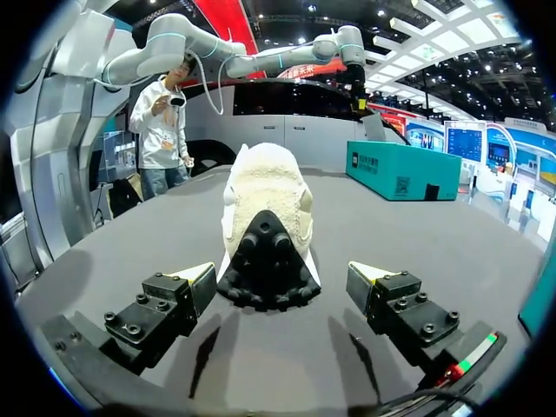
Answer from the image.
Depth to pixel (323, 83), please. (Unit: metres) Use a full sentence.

The camera sees pixel (323, 83) at a depth of 2.24 meters.

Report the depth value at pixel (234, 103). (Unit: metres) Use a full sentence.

The image puts pixel (234, 103) at a depth of 2.38 meters.

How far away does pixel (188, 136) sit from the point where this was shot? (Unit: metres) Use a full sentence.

Pixel (188, 136) appears at a camera distance of 2.49 meters.

